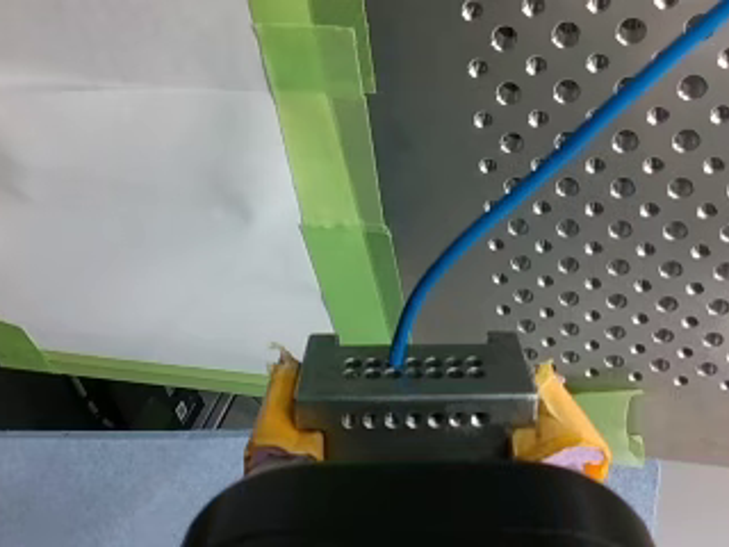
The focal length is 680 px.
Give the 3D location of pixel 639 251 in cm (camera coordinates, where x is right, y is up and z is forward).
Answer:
(11.2, 0.9, 27.6)

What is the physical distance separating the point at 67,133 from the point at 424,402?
0.954 feet

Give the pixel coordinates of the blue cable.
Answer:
[552, 160]

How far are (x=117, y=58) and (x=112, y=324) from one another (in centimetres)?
19.8

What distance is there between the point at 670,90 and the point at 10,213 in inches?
14.11

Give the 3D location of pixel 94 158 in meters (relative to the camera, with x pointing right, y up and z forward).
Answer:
(-0.132, 0.056, 0.348)

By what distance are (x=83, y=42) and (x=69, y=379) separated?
0.62 meters

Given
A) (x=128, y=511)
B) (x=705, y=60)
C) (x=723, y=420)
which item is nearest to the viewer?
(x=705, y=60)

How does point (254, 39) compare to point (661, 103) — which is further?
point (254, 39)

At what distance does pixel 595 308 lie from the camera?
30.3 centimetres

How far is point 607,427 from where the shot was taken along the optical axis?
333 millimetres

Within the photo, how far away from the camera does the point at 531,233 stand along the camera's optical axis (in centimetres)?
28.5

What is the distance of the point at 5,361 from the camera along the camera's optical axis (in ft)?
1.72

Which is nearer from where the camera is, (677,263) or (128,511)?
(677,263)

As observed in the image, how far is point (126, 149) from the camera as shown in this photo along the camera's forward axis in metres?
0.33

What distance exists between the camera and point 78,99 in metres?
0.33

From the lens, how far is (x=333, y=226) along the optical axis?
31.7cm

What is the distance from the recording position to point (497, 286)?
312 millimetres
